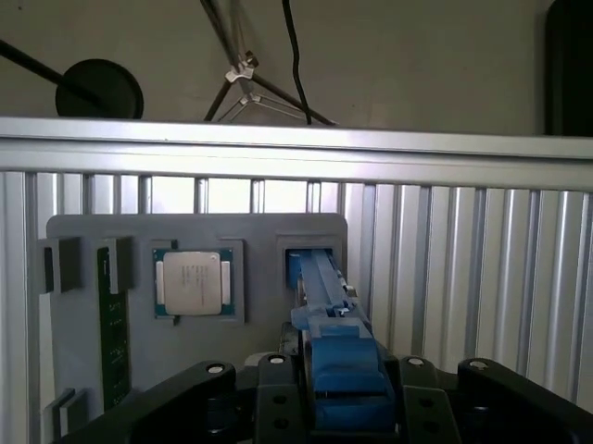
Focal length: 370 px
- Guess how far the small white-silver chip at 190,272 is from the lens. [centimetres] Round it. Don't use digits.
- twenty-four centimetres
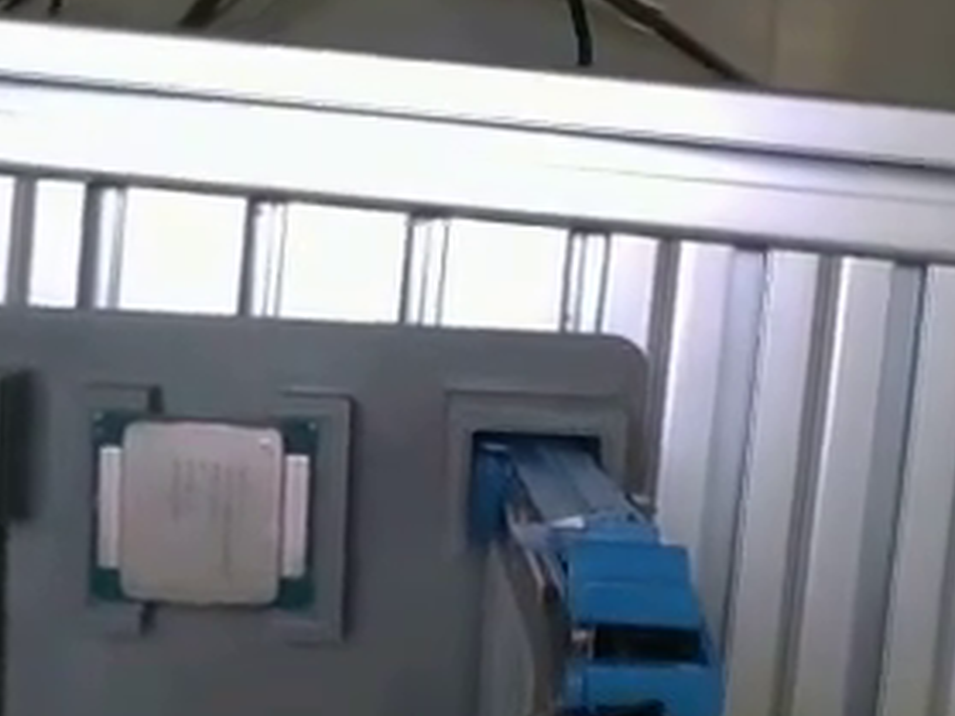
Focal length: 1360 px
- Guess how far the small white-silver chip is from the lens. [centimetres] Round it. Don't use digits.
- thirty-one centimetres
